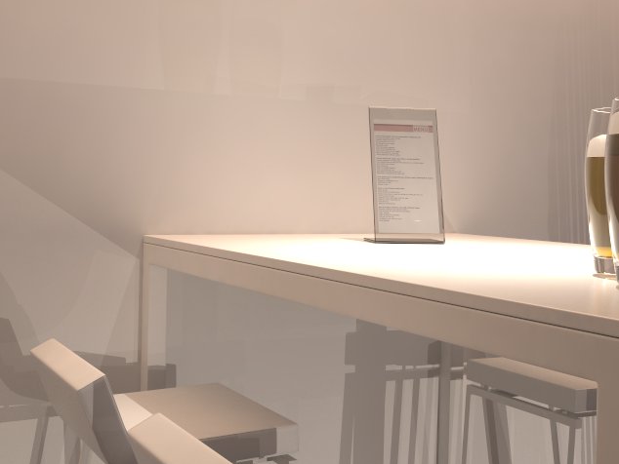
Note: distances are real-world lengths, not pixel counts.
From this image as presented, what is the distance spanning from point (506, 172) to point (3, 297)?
1.57 metres

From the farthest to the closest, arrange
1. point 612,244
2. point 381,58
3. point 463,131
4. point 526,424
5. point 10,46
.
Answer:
point 526,424 > point 463,131 > point 381,58 > point 10,46 > point 612,244

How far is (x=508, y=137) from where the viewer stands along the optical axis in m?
2.75

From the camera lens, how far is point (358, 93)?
97.0 inches

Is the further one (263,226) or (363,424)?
(363,424)

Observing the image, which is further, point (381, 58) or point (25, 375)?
point (381, 58)

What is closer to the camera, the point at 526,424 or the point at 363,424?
the point at 363,424

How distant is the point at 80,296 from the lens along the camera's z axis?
6.89 feet

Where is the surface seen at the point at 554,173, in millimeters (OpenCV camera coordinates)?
(799, -194, 2853)

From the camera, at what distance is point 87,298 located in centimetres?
211

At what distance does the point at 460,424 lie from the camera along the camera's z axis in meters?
2.65

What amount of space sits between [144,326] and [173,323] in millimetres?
87

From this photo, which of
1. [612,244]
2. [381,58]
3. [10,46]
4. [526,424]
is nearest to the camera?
[612,244]

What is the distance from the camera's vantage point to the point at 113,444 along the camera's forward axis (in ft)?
5.05

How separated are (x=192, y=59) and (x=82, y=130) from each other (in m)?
0.34

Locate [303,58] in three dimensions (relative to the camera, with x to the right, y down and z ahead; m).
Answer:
(-0.02, -0.48, 2.37)

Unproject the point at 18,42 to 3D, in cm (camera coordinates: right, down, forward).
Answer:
(-68, -44, 199)

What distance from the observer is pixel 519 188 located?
278cm

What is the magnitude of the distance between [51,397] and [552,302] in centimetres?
119

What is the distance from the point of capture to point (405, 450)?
2.61m

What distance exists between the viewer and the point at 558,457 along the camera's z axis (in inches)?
103

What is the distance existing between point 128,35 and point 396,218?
802 millimetres

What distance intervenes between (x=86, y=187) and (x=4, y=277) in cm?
29
